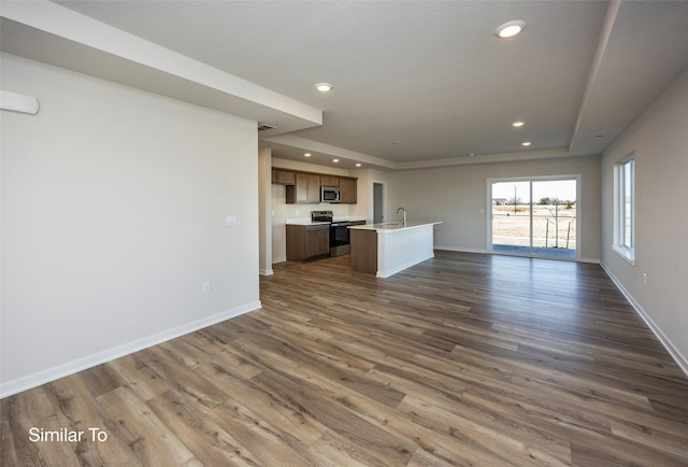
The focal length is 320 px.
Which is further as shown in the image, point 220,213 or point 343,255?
point 343,255

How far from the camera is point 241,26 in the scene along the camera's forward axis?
7.19 feet

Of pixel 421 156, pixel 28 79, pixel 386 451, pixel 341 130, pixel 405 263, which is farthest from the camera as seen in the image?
pixel 421 156

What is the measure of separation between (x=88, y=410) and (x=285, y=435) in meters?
1.34

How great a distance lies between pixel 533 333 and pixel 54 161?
4449 millimetres

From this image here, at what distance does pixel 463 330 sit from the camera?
325 centimetres

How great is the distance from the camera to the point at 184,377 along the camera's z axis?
2.42m

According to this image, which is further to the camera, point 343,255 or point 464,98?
point 343,255

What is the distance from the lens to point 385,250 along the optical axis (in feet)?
18.6

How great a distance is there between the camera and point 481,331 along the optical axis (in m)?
3.21

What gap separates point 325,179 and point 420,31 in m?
5.76

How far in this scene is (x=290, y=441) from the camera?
69.2 inches

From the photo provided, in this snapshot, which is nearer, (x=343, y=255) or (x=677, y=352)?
(x=677, y=352)

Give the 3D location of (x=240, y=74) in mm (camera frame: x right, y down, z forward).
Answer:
(-972, -1486, 2955)

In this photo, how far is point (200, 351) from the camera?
9.33 ft

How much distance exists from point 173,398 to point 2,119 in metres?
2.23

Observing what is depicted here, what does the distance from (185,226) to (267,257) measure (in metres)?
2.78

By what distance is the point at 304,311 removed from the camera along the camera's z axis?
3.88 meters

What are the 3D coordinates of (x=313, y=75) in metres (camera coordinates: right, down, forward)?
(-0.29, -1.49, 2.99)

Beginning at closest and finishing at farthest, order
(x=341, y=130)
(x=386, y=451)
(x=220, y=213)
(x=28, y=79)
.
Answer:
(x=386, y=451) → (x=28, y=79) → (x=220, y=213) → (x=341, y=130)

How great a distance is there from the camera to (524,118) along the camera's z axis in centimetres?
446

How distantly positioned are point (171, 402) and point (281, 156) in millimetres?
5455

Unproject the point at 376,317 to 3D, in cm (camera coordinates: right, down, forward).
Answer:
(38, 98, 365)
